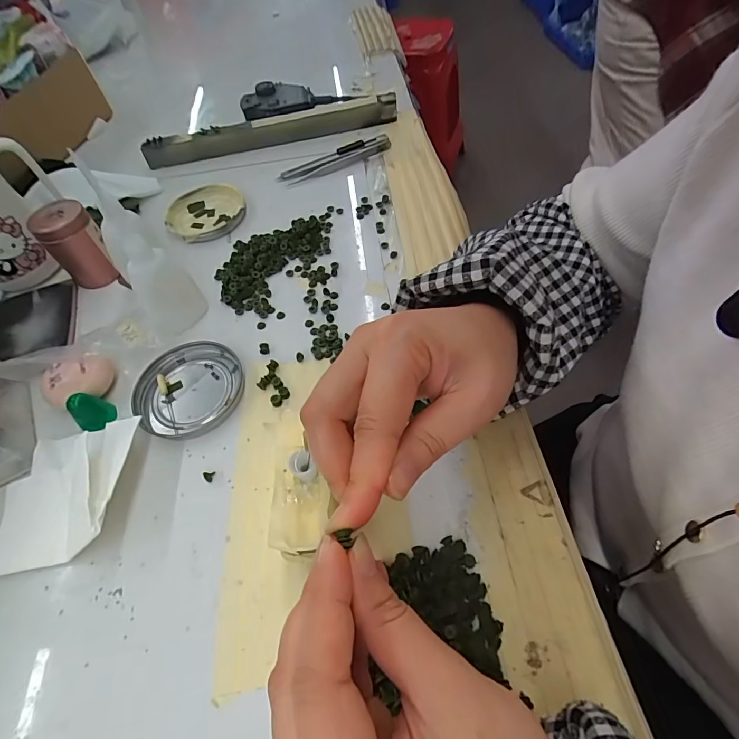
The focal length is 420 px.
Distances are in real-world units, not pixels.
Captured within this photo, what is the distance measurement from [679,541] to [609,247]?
0.641 ft

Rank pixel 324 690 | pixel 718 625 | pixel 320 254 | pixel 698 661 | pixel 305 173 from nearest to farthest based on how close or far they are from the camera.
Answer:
pixel 324 690, pixel 718 625, pixel 698 661, pixel 320 254, pixel 305 173

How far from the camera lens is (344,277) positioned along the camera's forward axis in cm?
36.9

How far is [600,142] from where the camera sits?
0.912 metres

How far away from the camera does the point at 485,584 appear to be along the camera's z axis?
22.7 cm

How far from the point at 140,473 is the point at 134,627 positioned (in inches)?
3.54

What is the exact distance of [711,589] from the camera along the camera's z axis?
0.204 meters

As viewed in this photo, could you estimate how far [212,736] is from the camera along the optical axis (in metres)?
0.202

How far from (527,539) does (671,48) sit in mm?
893

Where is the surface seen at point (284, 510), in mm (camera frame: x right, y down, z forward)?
(-45, 75, 226)

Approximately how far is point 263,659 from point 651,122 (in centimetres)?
100.6

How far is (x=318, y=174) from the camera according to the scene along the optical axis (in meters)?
0.456

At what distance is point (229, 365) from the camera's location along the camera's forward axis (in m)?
0.322

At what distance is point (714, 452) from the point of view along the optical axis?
0.200 meters

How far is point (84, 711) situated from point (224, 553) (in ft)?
0.304

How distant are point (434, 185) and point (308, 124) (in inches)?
7.14

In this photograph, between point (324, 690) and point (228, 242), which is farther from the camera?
point (228, 242)

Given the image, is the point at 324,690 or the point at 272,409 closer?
the point at 324,690

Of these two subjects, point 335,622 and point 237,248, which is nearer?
point 335,622

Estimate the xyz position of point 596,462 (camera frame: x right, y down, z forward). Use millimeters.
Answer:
(194, 79, 360)

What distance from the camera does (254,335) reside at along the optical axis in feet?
1.120

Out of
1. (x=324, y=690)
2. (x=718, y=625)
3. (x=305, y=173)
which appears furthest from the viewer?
(x=305, y=173)

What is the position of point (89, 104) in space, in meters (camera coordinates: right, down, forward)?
(-0.374, -0.354, 0.562)
